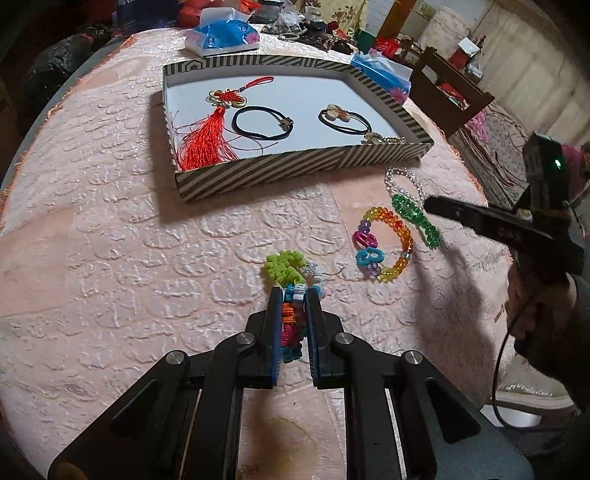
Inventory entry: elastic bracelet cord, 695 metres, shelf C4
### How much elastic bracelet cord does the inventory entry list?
The entry lists 695 metres of elastic bracelet cord.

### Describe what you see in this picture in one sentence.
Black gripper jaws hold a colourful beaded item over a pink cloth-covered table with other bracelets and a shallow box of accessories, while a person at the right holds another black device.

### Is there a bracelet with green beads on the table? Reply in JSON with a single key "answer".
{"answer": "yes"}

### Please tell me the depth of the surface at (466, 156) as seen from the camera. Answer in inches.
70.8

### Please tell me the depth of the surface at (452, 270) as seen from the camera. Answer in inches.
8.4

### The striped tray seen at (295, 166) closer than 5.5in to the lens? (Y/N)
N

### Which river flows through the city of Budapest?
The Danube flows through Budapest.

### How far from the camera would you say the tassel seen at (207, 136) is? Answer in inches.
7.6

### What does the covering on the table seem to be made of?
It seems to be made of pale pink textured fabric.

